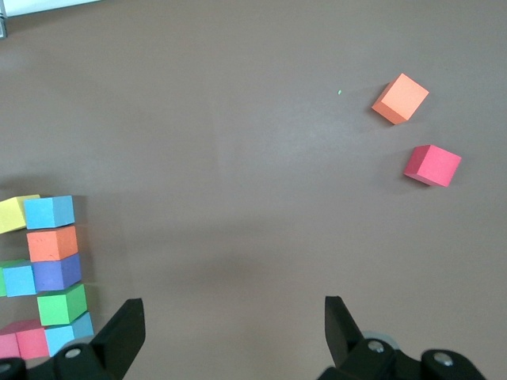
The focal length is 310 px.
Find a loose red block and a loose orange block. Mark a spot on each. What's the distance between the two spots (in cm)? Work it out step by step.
Loose red block: at (433, 165), depth ≈ 55.9 cm
Loose orange block: at (402, 98), depth ≈ 54.9 cm
Gap across the image ≈ 13.6 cm
Depth gap = 55.9 − 54.9 = 1.0 cm
Total distance = √(gap across the image² + depth gap²) = √(13.6² + 1.0²) = 13.6 cm
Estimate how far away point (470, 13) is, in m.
0.588
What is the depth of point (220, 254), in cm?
65.1
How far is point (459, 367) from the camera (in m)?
0.092
